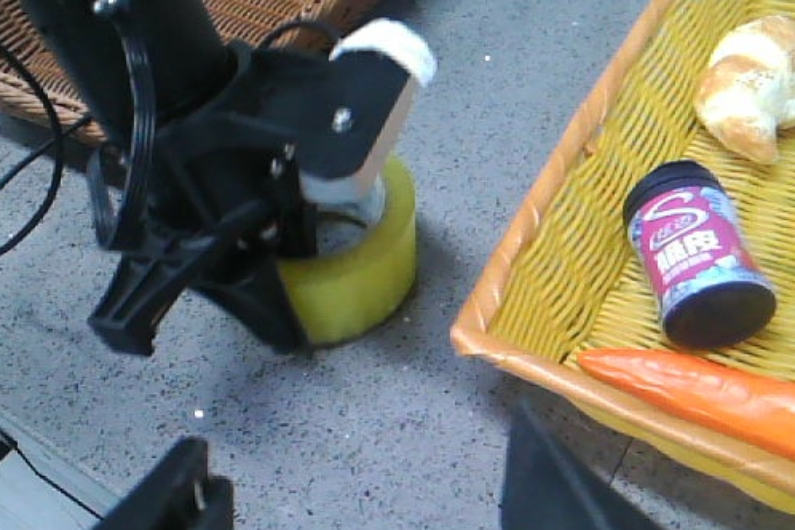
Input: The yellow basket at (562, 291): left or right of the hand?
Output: Right
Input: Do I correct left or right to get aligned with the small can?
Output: Right
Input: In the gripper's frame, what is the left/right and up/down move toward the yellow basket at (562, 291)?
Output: Right: 9.5 centimetres, then down: 6.4 centimetres
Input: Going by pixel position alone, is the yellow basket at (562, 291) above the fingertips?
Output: Yes
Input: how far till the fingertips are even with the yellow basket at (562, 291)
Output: 23.8 centimetres
